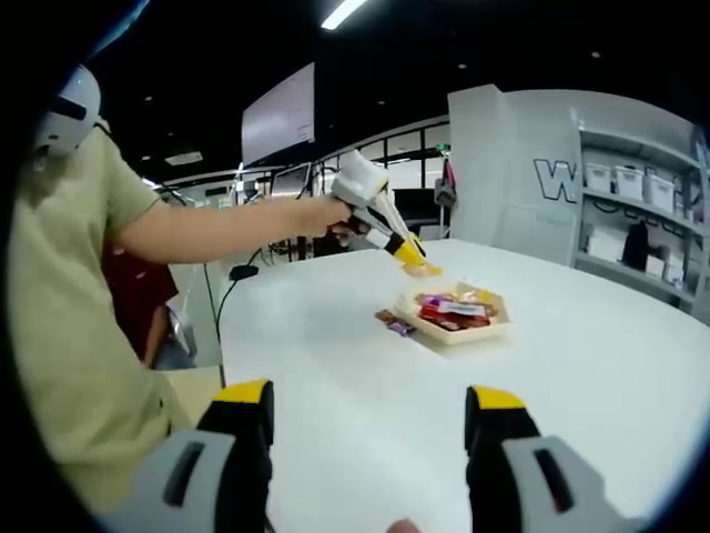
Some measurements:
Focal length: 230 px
> Looking at this photo, what's the depth of pixel (x=294, y=84)? Measure in mm.
628 mm.
> Looking at this photo, what's the depth of pixel (x=394, y=166)? Measure in mm.
4098 mm.
> Looking at this photo, what's the depth of pixel (x=239, y=378)? Measure in mm.
252 mm.
